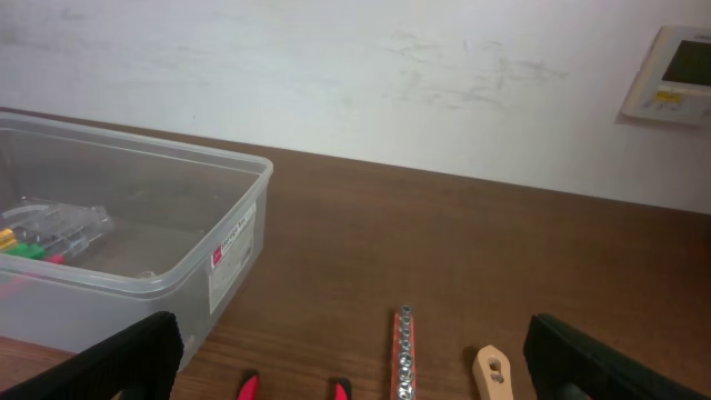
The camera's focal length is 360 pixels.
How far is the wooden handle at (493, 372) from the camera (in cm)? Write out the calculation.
True size ≈ 2.7 cm
Endpoints: (474, 375), (510, 371)
Apparent size = √((510 − 474)² + (375 − 371)²) = 36 px
Depth = focal length × true size / apparent size = 360 × 2.7 / 36 = 27.0 cm
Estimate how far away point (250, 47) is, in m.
0.566
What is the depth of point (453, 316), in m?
0.337
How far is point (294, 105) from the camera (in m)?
0.601
